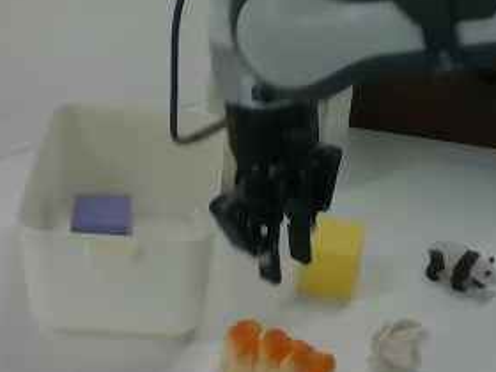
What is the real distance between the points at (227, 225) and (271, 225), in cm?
3.8
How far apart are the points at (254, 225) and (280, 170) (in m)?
0.058
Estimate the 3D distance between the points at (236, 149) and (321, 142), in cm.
10.2
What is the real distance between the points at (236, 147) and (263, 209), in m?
0.073
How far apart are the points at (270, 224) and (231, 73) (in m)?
0.144
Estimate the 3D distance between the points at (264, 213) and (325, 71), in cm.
25.4
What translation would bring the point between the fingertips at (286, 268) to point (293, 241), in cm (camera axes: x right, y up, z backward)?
0.6, 2.3, -0.6
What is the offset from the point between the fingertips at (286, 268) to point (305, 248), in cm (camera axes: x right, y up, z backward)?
1.7, 1.7, 0.3
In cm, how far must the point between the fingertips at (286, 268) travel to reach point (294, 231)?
3.4
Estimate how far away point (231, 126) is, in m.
0.857
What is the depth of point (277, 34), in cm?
66.6
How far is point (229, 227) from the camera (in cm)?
87.8
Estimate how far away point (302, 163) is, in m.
0.897
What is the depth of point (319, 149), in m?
0.925
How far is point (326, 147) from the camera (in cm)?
93.1
